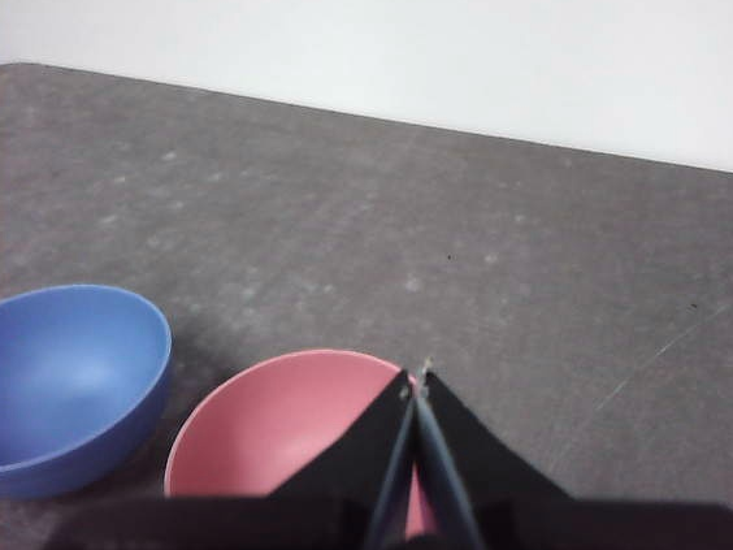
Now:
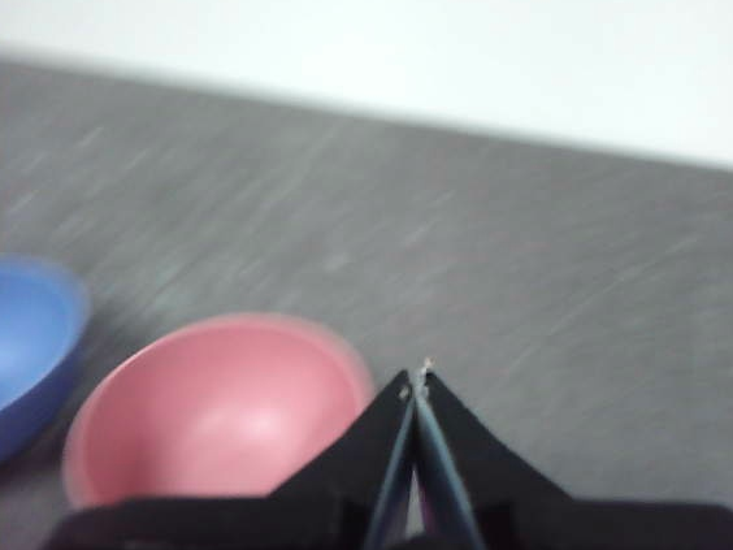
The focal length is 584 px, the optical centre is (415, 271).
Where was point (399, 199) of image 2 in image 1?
[473, 217]
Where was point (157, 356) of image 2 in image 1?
[245, 383]
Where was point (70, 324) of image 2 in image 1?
[160, 348]
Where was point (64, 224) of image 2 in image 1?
[148, 244]
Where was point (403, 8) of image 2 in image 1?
[476, 23]
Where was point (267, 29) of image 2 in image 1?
[338, 48]
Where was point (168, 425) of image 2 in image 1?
[254, 453]
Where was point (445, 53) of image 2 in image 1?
[518, 67]
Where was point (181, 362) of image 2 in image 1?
[267, 388]
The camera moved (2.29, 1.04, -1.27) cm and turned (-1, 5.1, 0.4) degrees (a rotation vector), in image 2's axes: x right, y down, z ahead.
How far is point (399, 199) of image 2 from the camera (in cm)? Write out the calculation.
Match in image 1: (473, 217)
Lens distortion: small
Corrected for the turn = (473, 217) rotated by (1, -5.1, -0.4) degrees = (420, 207)
Disparity in x = 420 − 399 = 21 px
Pixels from centre = 420 − 415 = 5 px
Depth = (focal length × move right − pixels from centre × move ahead) ÷ disparity = (584 × 2.29 − 5 × (-1.27)) ÷ 21 = (1337.36 − (-6.35)) ÷ 21 = 1343.71 ÷ 21 = 64.0 cm
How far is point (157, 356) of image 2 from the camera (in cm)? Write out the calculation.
Match in image 1: (245, 383)
Lens distortion: small
Corrected for the turn = (245, 383) rotated by (1, -5.1, -0.4) degrees = (188, 377)
Disparity in x = 188 − 157 = 31 px
Pixels from centre = 188 − 415 = -227 px
Depth = (focal length × move right − pixels from centre × move ahead) ÷ disparity = (584 × 2.29 − (-227) × (-1.27)) ÷ 31 = (1337.36 − 288.29) ÷ 31 = 1049.07 ÷ 31 = 33.8 cm
